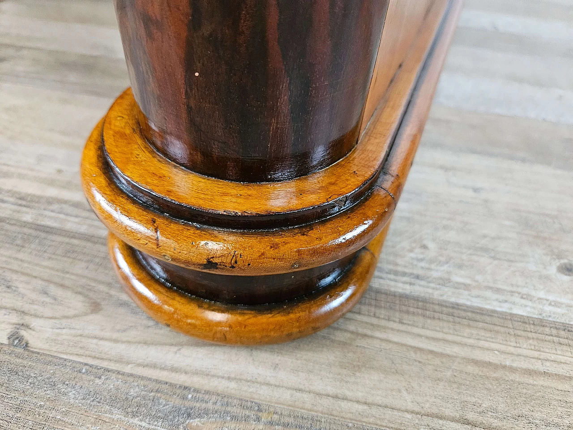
Between the spot at pixel (x=307, y=303) and the spot at pixel (x=293, y=152), the one lying at greater depth is the spot at pixel (x=307, y=303).
Comparing how far the spot at pixel (x=20, y=295) and the spot at pixel (x=258, y=35) are from the camera, the farther is the spot at pixel (x=20, y=295).
Seen from the camera, the wooden base ring at (x=243, y=315) lies at a depth of 12.9 inches.
A straight line from the spot at pixel (x=20, y=295) to the spot at pixel (x=293, y=152) would be 6.9 inches long.
